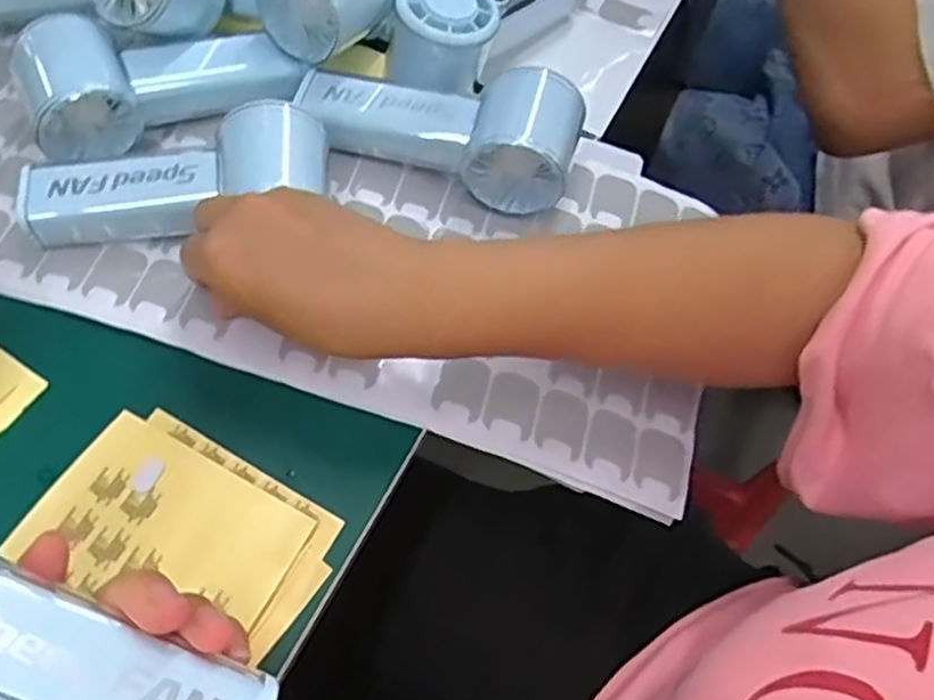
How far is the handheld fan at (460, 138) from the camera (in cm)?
42.5
